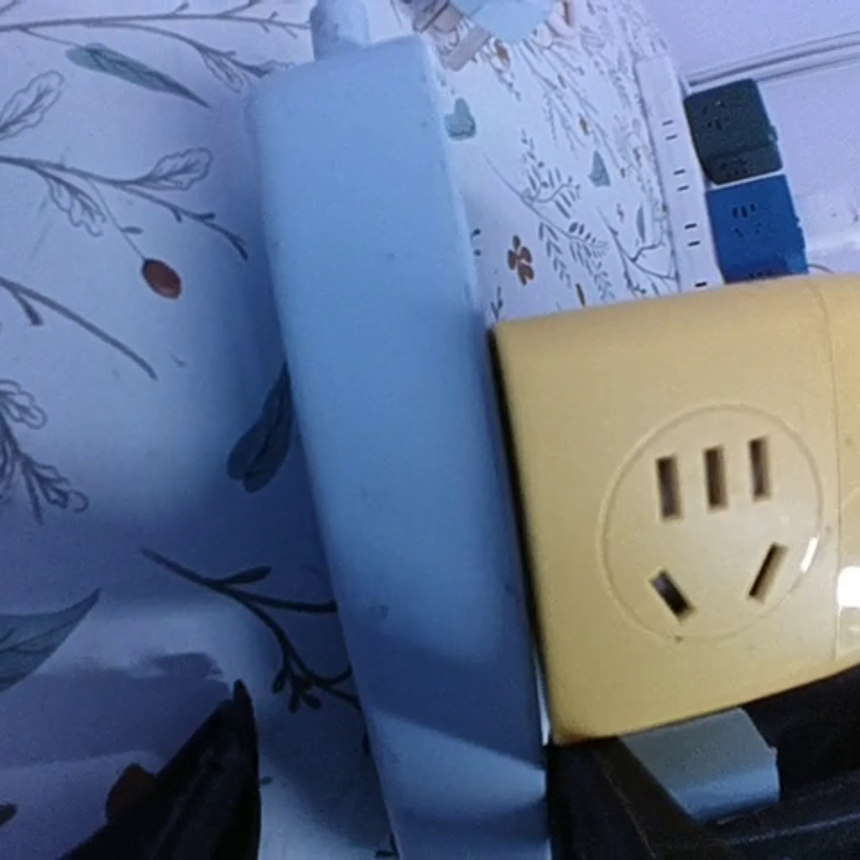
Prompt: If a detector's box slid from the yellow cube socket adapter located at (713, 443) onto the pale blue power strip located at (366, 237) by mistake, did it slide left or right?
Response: Left.

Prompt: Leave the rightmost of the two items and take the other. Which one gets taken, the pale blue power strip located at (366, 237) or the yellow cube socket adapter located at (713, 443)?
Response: The pale blue power strip.

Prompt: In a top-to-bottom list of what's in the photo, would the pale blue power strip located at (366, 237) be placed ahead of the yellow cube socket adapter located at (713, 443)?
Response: Yes.

